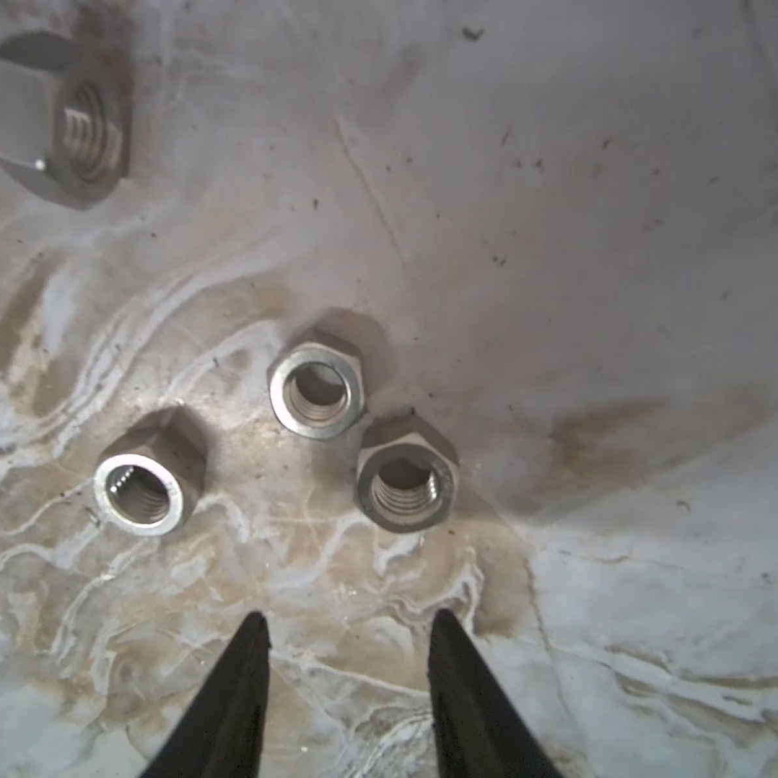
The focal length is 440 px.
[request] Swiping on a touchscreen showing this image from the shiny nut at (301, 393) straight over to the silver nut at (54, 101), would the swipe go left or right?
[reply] left
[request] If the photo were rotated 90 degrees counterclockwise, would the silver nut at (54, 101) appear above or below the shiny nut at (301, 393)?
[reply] below
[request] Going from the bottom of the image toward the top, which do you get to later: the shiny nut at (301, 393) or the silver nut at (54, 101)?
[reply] the silver nut
